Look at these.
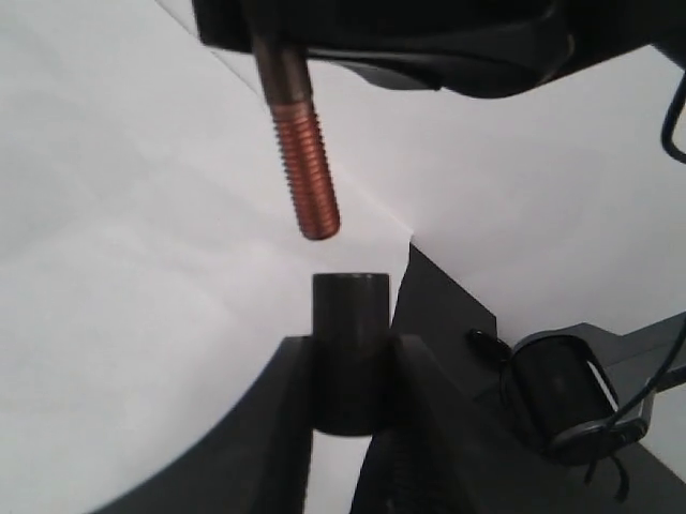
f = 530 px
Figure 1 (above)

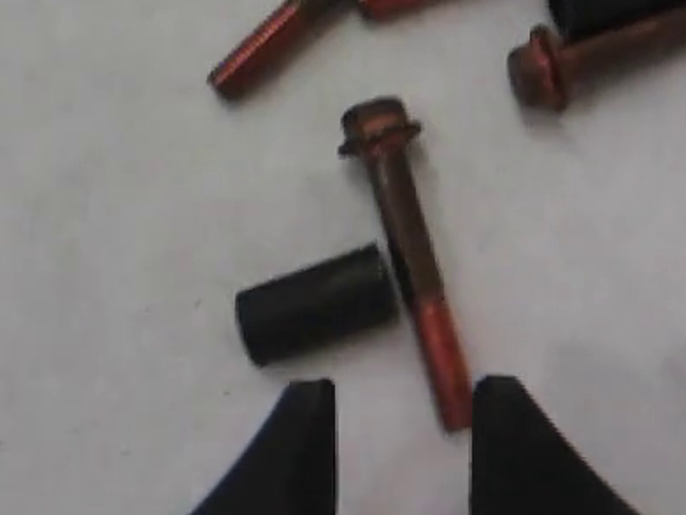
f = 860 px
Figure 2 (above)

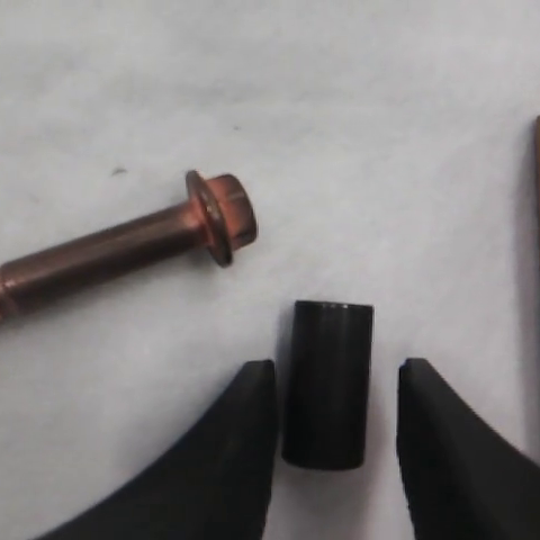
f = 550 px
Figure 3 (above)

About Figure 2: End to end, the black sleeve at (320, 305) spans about 1.4 inches.
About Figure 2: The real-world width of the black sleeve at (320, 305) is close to 0.7 inches.
